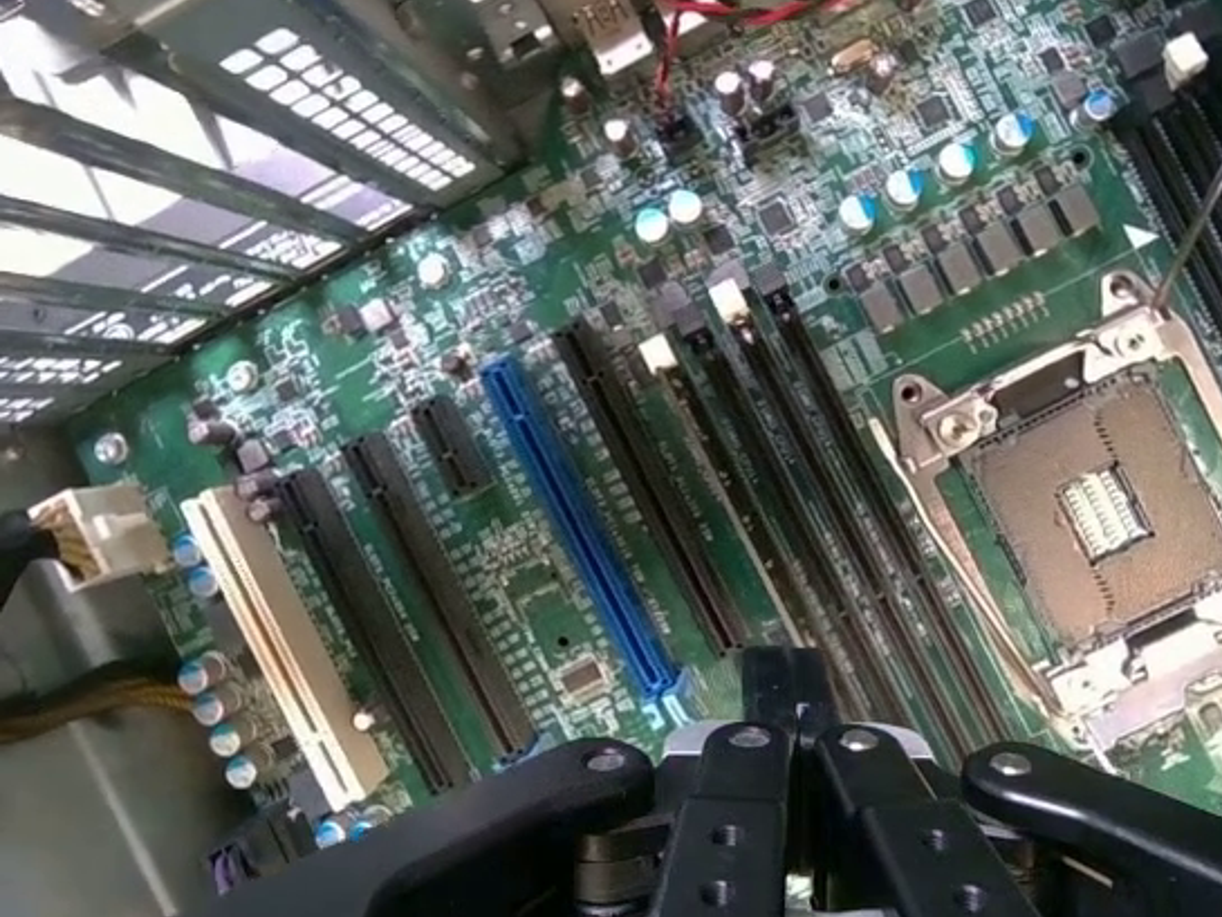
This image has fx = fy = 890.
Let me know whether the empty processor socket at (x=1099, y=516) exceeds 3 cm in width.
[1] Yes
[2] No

[1]

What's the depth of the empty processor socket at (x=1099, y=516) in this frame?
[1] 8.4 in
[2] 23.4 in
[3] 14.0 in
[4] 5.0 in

[1]

